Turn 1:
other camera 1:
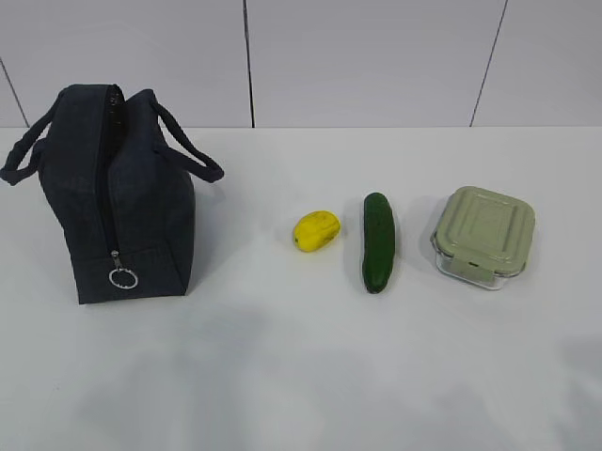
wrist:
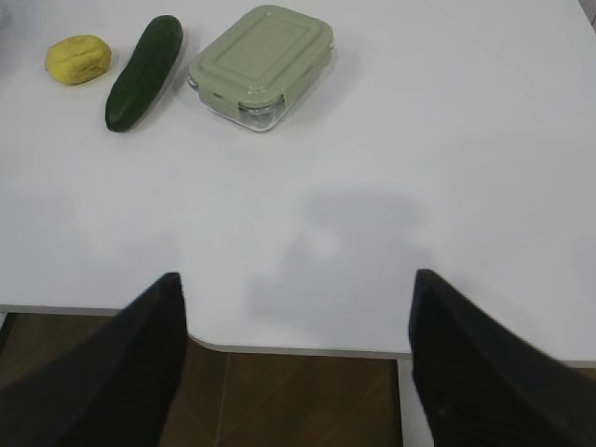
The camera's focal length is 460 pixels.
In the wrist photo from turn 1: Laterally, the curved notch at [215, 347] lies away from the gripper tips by 5.8 centimetres to the left.
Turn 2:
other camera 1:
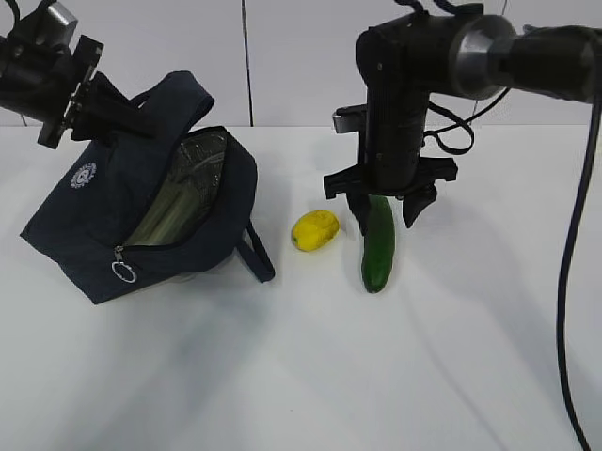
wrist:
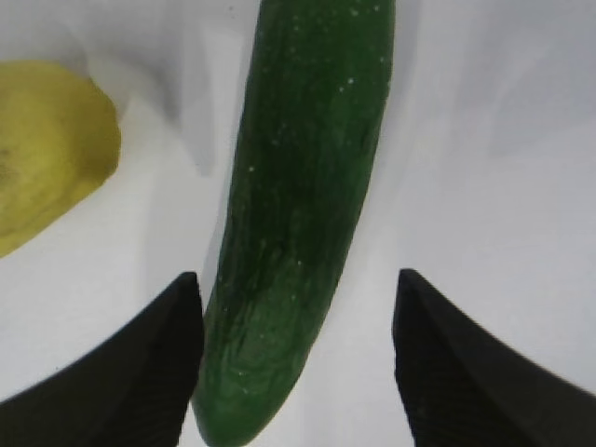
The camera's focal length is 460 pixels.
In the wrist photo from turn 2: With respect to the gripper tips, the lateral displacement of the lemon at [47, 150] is 6.5 centimetres to the left.
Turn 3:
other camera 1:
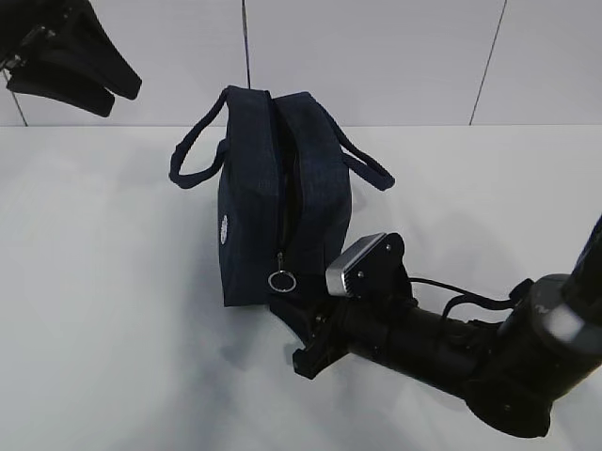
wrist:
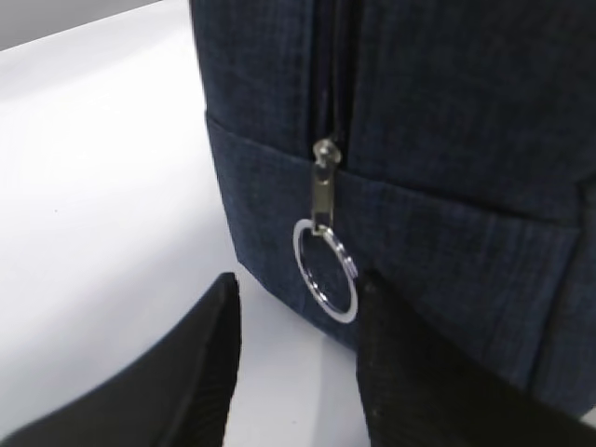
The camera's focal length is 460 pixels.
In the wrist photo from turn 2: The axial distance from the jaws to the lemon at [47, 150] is 1.8 centimetres.
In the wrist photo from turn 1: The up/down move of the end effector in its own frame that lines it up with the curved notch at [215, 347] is 16.6 centimetres down.
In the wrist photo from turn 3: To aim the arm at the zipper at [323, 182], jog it 0.7 centimetres to the right and 3.2 centimetres up.
